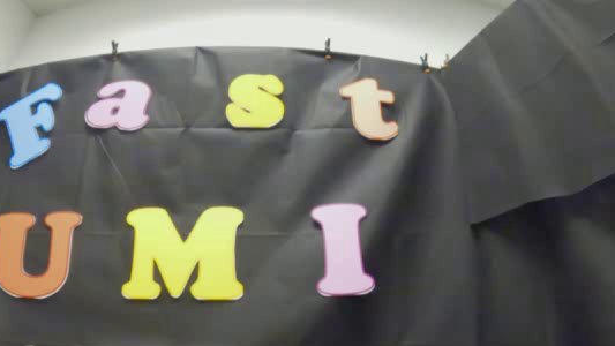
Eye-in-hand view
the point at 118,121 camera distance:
1.166 metres.
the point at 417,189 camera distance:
1.202 metres.
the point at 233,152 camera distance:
1.183 metres.
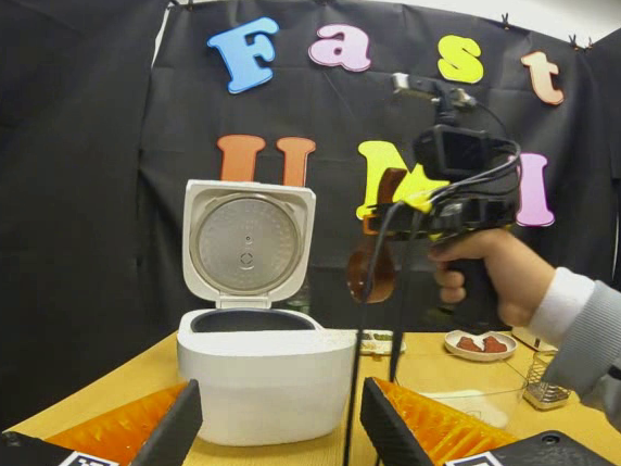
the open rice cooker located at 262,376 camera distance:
0.340 metres.
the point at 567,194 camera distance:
0.972 metres.
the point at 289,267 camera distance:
0.620 metres.
